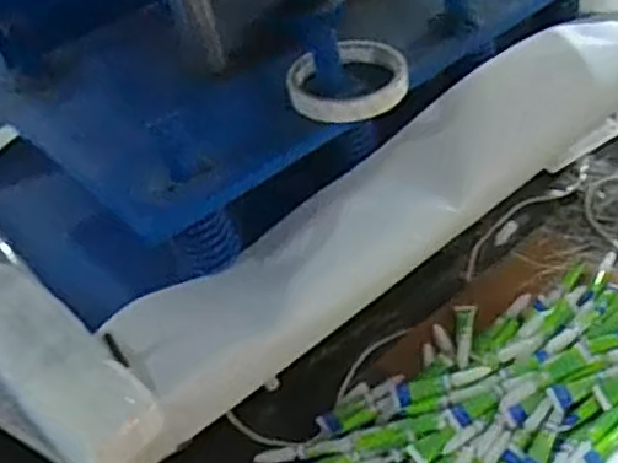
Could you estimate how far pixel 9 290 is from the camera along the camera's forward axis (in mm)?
586

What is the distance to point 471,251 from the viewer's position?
77.7 centimetres

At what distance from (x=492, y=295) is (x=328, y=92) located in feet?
0.847

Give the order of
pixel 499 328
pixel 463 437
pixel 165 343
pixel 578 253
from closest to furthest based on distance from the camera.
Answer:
1. pixel 165 343
2. pixel 463 437
3. pixel 499 328
4. pixel 578 253

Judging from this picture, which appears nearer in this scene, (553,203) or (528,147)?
(528,147)

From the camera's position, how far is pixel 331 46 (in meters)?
0.585

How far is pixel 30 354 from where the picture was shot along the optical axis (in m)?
0.554

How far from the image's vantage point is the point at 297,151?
57.7cm

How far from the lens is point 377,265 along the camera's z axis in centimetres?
58.6

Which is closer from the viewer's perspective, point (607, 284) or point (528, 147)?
point (528, 147)

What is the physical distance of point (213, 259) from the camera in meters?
0.576

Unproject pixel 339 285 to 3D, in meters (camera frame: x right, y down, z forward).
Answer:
(0.023, 0.040, 0.578)

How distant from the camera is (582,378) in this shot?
0.597 m

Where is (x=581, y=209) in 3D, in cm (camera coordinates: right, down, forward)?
(27.9, -2.3, 78.4)

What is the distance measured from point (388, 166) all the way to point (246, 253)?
0.415ft

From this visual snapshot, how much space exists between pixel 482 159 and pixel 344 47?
0.450 ft

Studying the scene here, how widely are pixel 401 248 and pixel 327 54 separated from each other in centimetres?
15.3

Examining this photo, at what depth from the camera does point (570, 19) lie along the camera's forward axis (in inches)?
28.35

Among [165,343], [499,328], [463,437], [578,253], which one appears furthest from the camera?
[578,253]

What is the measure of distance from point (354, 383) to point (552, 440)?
178mm

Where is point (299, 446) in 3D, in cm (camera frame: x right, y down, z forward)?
(-0.7, 17.4, 63.6)

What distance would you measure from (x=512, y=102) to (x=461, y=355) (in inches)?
8.45
